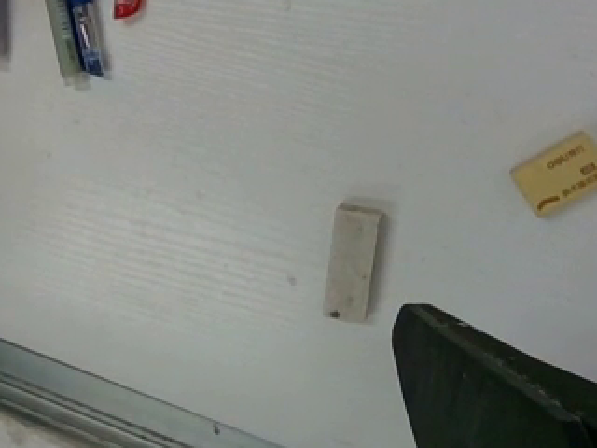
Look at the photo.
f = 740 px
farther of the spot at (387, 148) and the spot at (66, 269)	spot at (66, 269)
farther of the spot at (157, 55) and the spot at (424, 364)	spot at (157, 55)
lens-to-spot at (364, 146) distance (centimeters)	34.3
